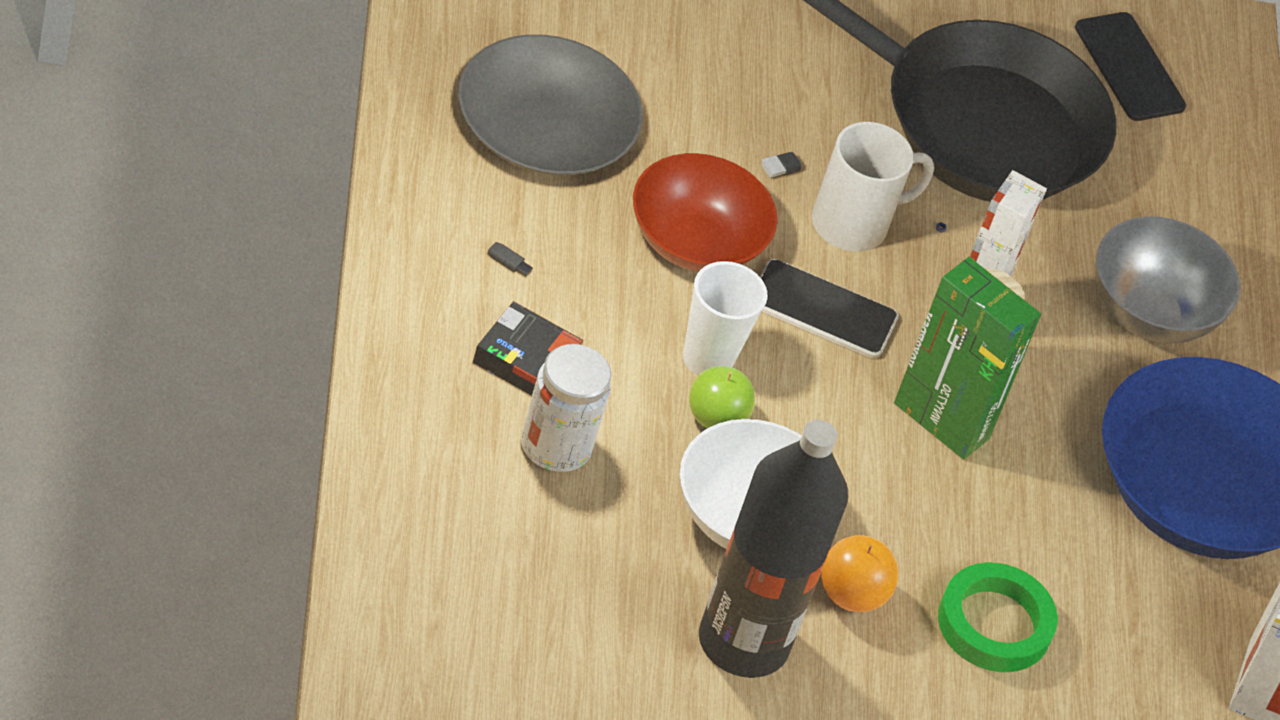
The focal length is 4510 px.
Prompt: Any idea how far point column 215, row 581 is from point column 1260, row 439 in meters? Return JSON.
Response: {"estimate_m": 1.35}

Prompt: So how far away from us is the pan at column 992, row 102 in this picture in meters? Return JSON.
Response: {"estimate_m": 4.69}

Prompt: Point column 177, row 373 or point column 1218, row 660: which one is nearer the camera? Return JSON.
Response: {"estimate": "point column 1218, row 660"}

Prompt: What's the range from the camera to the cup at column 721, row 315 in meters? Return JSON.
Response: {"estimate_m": 4.29}

